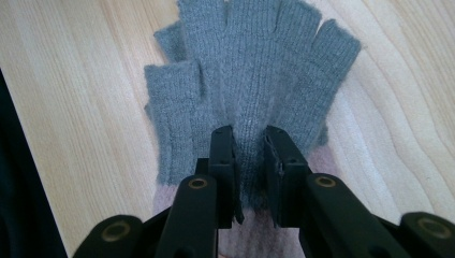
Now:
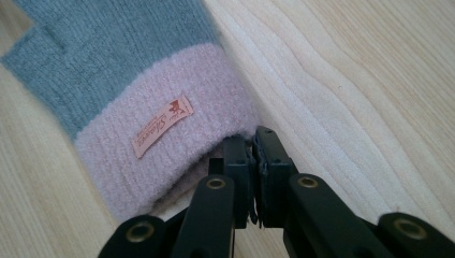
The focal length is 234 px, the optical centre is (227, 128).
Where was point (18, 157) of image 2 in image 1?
[122, 179]
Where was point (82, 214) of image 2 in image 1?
hidden
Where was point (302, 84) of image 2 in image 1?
[390, 168]
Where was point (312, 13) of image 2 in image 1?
[422, 95]
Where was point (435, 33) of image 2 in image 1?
out of view
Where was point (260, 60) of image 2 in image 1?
[355, 135]
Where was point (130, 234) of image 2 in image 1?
on the gripper
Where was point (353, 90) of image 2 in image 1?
[441, 185]
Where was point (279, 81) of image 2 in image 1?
[369, 160]
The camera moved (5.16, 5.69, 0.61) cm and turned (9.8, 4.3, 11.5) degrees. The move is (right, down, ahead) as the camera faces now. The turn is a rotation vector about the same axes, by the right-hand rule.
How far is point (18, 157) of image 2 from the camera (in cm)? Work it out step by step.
In image 1: (122, 179)
Lens distortion: small
With the camera's turn undone = (122, 179) rotated by (-9.8, -4.3, -11.5) degrees = (111, 250)
Parallax in x = 111 - 18 = 93 px
Pixels from centre = 111 - 227 = -116 px
Depth = (focal length * move right - pixels from centre * move ahead) / parallax = (234 * 5.16 - (-116) * 0.61) / 93 = (1207.44 - (-70.76)) / 93 = 1278.2 / 93 = 13.7 cm
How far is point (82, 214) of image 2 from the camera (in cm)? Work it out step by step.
In image 1: hidden, so can't triangulate
Estimated depth ≈ 12.9 cm
